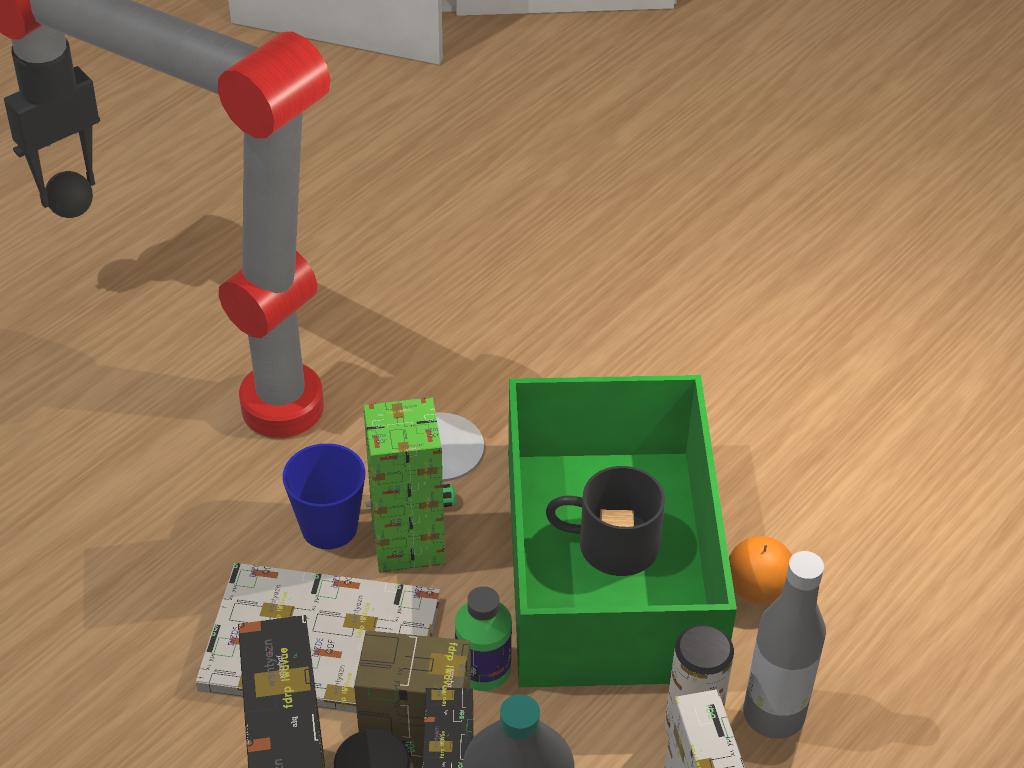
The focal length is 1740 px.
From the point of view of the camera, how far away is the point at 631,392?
1.818 metres

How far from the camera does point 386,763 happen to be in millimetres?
1511

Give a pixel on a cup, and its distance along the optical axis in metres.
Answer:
(325, 484), 1.817 metres

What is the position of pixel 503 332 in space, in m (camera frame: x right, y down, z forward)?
(-0.010, -0.060, 2.021)

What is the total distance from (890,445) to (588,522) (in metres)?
0.382

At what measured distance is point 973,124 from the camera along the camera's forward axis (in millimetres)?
2299

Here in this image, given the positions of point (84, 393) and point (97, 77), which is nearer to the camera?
point (84, 393)

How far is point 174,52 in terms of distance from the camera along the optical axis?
5.267 ft

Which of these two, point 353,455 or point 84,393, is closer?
point 353,455

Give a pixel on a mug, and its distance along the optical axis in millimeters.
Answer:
(610, 539), 1737 millimeters

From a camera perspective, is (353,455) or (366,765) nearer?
(366,765)

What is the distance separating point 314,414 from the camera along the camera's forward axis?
1.904 metres

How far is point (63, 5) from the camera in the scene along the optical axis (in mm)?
1676

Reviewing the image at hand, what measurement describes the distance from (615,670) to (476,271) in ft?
1.987

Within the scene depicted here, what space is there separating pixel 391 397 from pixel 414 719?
1.660 feet

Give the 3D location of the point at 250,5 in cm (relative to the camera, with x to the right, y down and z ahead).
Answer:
(-36.1, -52.3, 240.1)

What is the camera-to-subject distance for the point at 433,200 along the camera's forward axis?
2.181 metres

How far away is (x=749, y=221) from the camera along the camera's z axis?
2.160 metres

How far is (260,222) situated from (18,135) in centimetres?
33.7
